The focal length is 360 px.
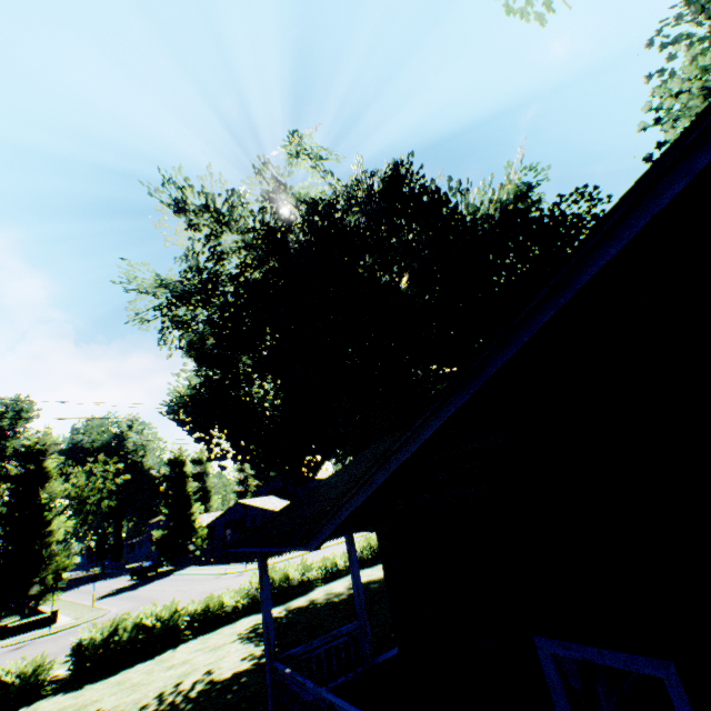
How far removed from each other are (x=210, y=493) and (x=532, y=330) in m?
87.3

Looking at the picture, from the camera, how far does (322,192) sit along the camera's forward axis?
20.1m

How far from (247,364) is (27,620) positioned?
2414 cm

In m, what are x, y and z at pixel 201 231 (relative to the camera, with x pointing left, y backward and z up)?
(8.24, -19.03, 6.63)

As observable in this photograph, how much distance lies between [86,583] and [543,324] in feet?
235

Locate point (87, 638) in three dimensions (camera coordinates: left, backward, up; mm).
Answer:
(10129, -13422, -10675)

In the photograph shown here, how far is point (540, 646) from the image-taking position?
3.10 metres

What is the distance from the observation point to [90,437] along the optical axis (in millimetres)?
72188

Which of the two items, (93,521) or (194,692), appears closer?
(194,692)

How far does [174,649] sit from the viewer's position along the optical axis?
1392cm

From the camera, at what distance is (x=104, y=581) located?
49.0 metres

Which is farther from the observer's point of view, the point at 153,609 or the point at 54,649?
the point at 54,649

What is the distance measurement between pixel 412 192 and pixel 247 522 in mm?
44760

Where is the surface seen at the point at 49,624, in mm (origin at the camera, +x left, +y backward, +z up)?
(20555, -23875, -18093)

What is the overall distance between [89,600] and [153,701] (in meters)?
33.0

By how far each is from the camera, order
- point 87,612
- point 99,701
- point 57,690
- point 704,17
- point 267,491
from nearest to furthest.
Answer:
1. point 704,17
2. point 99,701
3. point 57,690
4. point 87,612
5. point 267,491

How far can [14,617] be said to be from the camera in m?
32.2

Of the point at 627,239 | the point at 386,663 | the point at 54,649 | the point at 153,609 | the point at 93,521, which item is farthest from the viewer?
the point at 93,521

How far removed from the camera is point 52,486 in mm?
34125

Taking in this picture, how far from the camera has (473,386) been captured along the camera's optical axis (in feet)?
10.6

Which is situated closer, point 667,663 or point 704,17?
point 667,663

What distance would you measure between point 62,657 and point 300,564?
11.1 metres

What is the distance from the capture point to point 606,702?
19.1 ft
